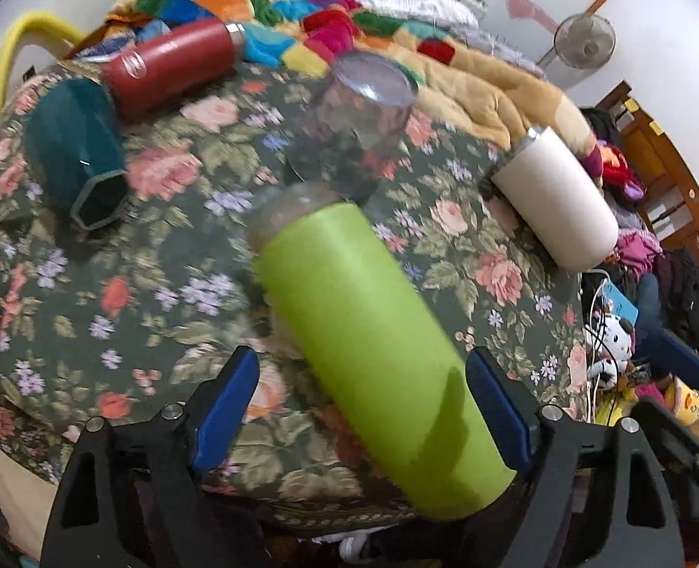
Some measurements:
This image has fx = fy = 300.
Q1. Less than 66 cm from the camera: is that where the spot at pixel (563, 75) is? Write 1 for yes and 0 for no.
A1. 0

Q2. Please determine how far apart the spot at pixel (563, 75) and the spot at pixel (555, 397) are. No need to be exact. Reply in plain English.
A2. The actual distance between the spot at pixel (563, 75) and the spot at pixel (555, 397) is close to 223 cm.

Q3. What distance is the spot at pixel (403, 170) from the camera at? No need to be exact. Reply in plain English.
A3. The spot at pixel (403, 170) is at a depth of 24 cm.

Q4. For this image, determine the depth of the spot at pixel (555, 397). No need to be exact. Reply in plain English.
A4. The spot at pixel (555, 397) appears at a camera distance of 22 cm.

